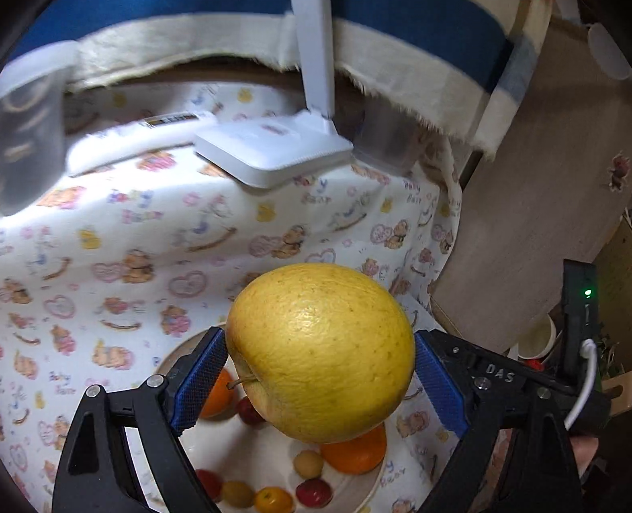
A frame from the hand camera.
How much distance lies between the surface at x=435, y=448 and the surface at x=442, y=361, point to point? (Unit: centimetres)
20.6 cm
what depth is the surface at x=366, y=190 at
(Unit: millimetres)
220 mm
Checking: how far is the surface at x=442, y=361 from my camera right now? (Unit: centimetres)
7.9 cm
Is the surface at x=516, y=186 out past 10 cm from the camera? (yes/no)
yes
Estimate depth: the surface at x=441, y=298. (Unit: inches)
13.4 in
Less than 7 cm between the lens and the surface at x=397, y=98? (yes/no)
no
